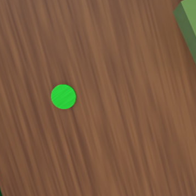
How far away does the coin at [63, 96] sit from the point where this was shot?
29.7cm.
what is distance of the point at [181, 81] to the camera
28.5cm.
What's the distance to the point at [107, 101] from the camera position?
29.5cm.
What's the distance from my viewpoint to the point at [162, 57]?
28.5cm.
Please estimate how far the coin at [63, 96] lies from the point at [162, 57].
8.7cm.
